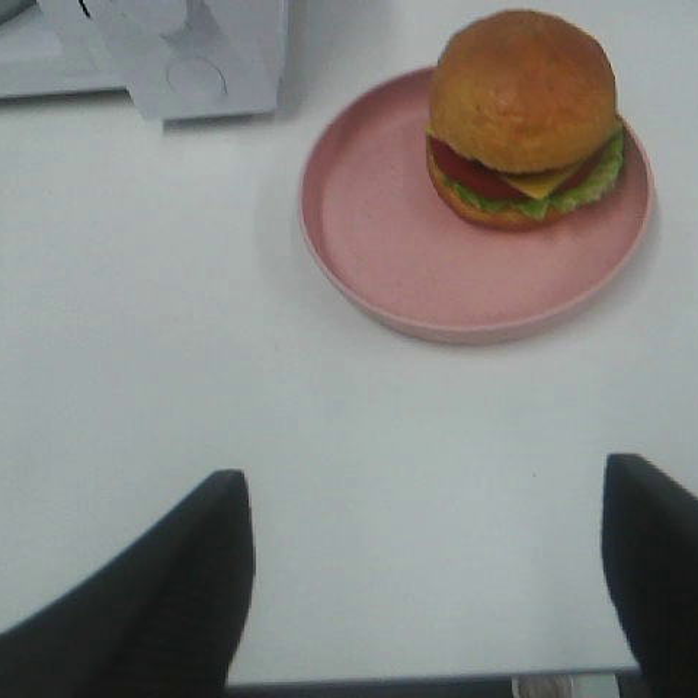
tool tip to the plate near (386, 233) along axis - 337 millimetres
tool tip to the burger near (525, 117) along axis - 289 millimetres
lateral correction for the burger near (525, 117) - Right
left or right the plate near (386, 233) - Left
